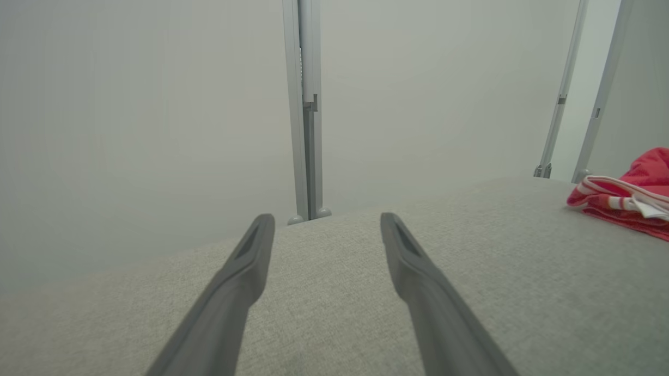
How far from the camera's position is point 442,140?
2.558ft

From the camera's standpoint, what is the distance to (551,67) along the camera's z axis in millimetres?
904

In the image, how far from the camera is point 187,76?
1.443 ft

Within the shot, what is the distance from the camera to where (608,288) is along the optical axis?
7.46 inches

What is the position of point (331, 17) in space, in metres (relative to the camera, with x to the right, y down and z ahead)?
(-0.005, -0.342, 0.531)

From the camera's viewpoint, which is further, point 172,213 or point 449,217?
point 172,213

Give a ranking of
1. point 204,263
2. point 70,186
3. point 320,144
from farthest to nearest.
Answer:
point 320,144 > point 70,186 > point 204,263

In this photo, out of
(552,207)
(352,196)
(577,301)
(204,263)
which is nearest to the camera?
(577,301)

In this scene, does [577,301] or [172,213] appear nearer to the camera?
[577,301]

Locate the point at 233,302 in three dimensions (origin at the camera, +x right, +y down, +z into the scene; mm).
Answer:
(-26, 29, 69)

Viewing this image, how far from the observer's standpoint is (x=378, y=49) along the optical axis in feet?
1.965

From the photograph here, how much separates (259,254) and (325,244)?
19.2 centimetres

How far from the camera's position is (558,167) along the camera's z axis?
3.505 feet

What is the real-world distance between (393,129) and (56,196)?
2.194 feet

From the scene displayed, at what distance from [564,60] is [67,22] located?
52.88 inches

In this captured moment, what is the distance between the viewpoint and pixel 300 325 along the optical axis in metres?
0.169

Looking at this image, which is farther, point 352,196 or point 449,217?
point 352,196

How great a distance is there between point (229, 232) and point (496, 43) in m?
0.866

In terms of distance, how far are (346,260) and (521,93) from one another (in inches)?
37.50

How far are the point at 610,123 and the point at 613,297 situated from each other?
1.081 metres

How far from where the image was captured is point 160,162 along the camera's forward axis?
0.456 m

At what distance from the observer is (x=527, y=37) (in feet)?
2.636

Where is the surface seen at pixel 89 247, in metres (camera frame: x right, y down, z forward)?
(-0.411, 0.100, 0.435)
